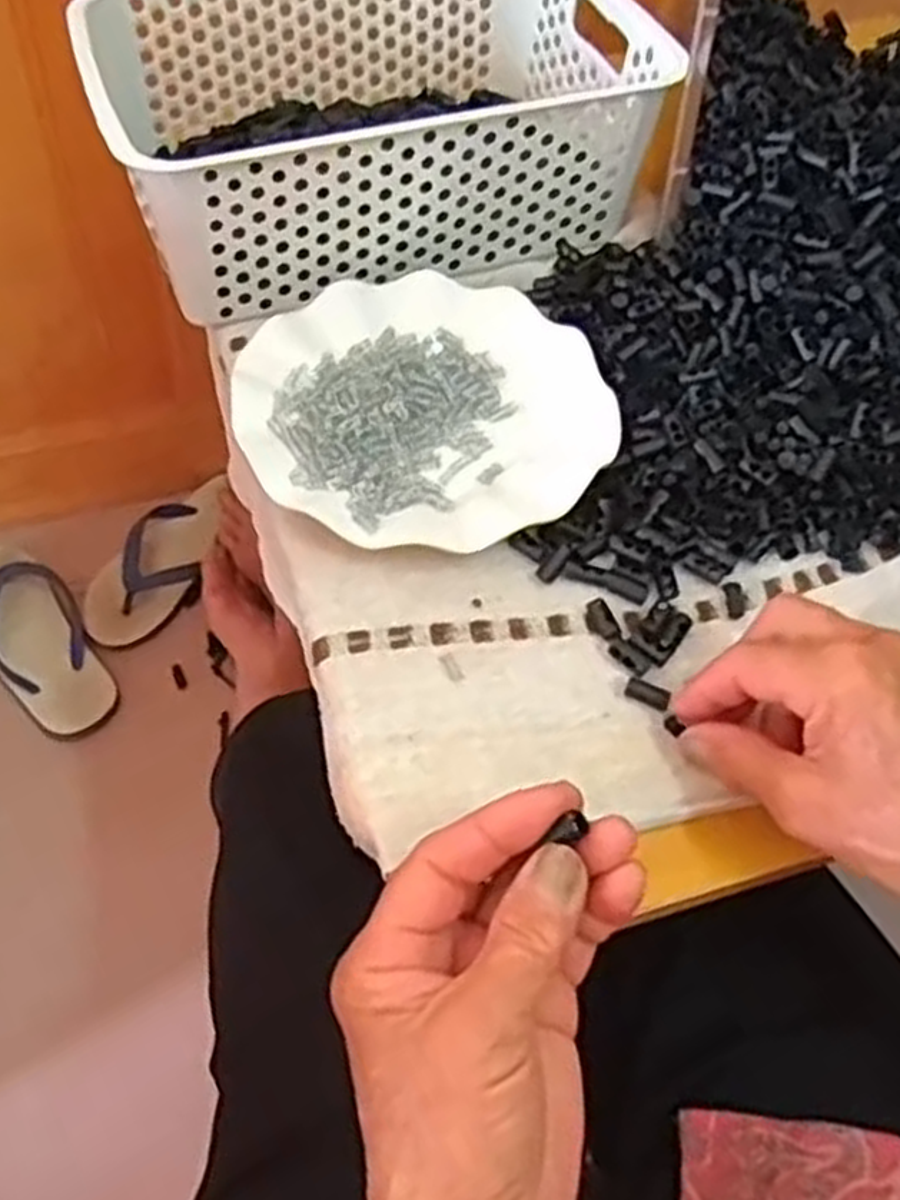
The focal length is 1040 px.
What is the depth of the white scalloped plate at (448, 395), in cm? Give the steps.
Edges: (230, 417), (621, 417)
True span ≈ 19.7 cm
Span in pixels = 621 - 230 = 391 px
Depth = focal length × true span / span in pixels = 1040 × 19.7 / 391 = 52.4 cm
